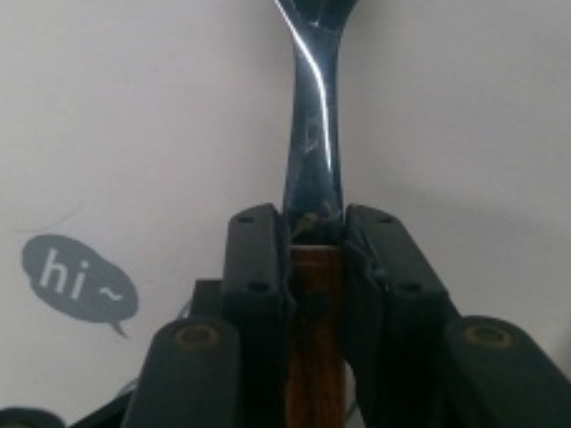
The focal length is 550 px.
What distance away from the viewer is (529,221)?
125mm

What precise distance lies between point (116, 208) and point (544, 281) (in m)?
0.102

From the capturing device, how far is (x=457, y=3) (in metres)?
0.122

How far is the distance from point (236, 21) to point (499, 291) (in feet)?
0.286

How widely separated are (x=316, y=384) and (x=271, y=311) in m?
0.024

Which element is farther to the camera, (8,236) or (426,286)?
(8,236)

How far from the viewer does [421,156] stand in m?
0.126

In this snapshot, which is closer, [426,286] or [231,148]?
[426,286]

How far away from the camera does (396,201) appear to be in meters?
0.127

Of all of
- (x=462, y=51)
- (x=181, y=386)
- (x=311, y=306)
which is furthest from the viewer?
(x=462, y=51)

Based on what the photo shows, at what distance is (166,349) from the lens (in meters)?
0.067

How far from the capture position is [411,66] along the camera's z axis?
0.408 ft

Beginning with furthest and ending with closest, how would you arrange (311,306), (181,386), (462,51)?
(462,51), (311,306), (181,386)

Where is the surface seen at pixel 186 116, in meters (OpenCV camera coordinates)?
(-0.024, -0.023, 0.129)

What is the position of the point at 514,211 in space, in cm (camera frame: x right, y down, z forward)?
(5.2, -0.1, 12.5)

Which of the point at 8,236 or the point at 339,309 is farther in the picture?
the point at 8,236

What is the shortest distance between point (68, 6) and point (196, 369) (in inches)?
4.09

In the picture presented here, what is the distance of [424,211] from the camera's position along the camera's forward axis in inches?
4.99

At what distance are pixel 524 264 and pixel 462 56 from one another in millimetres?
49

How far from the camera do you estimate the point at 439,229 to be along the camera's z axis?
12.7cm

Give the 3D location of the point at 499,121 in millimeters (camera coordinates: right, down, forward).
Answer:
(48, -21, 124)

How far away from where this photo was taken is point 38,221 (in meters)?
0.134

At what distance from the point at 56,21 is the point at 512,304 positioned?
12.7cm
